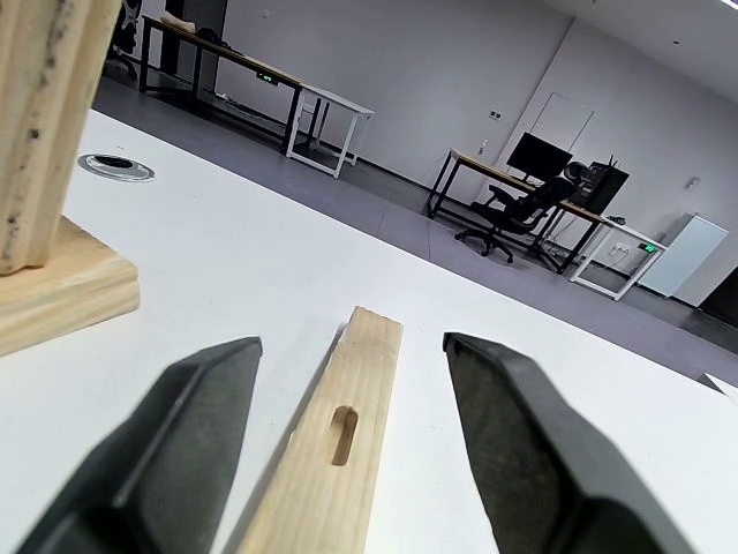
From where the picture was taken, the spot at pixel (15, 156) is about 13cm away.
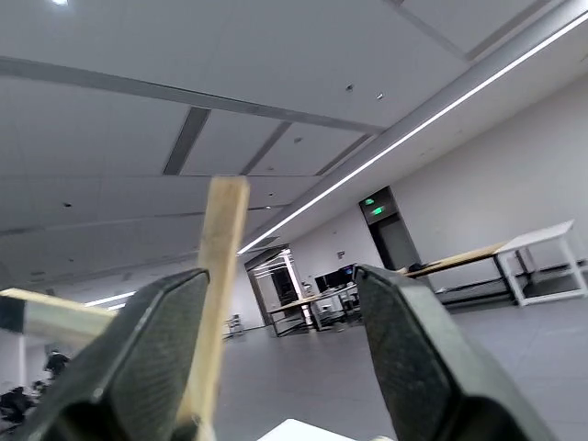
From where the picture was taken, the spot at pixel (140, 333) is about 6cm away.
